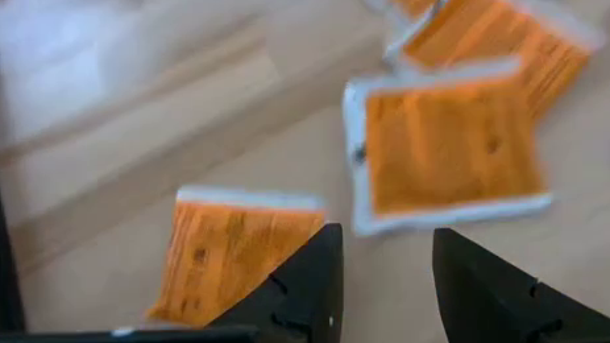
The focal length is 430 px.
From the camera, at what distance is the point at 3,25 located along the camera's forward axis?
0.869ft

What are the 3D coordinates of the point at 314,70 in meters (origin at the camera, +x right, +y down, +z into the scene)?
(0.005, -0.049, 0.208)

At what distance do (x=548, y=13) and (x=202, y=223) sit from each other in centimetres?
18.2

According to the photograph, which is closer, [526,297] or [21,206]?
[526,297]

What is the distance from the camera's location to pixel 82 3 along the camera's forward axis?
257 millimetres

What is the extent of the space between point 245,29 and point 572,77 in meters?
0.159

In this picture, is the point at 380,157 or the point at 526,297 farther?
the point at 380,157

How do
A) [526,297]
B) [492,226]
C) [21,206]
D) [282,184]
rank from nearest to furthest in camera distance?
[526,297] < [492,226] < [282,184] < [21,206]

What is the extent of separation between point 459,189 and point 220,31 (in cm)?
14.6

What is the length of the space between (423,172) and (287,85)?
7.9cm

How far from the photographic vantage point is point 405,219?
175 millimetres

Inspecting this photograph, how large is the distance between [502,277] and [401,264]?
0.100 m

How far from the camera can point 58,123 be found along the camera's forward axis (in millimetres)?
234

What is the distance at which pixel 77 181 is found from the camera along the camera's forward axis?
0.722 feet

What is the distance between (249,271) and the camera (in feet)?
0.575

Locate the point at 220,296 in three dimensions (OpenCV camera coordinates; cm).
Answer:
(-3.3, 5.0, 17.5)

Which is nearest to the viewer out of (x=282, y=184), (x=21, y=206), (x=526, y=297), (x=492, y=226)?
(x=526, y=297)

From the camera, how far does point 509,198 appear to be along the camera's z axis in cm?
16.6

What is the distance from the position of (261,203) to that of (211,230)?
2.3 cm

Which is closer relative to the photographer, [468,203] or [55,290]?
[468,203]

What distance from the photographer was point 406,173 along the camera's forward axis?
0.176 metres

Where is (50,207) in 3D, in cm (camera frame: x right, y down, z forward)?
(-12.1, 1.7, 21.9)

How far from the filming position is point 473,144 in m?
0.172
